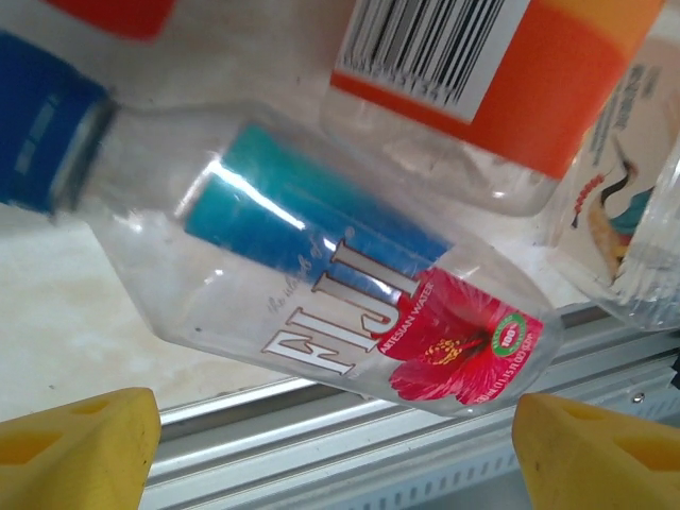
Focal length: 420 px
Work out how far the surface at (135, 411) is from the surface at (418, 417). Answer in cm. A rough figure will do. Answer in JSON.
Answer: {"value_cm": 18}
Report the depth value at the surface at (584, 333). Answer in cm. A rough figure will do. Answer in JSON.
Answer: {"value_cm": 24}
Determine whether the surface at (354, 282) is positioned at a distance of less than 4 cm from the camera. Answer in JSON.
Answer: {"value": false}
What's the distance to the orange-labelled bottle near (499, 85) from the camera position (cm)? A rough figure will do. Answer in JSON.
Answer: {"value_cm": 7}
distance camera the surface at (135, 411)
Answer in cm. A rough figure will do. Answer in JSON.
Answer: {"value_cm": 8}
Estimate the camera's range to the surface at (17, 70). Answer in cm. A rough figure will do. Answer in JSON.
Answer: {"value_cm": 7}
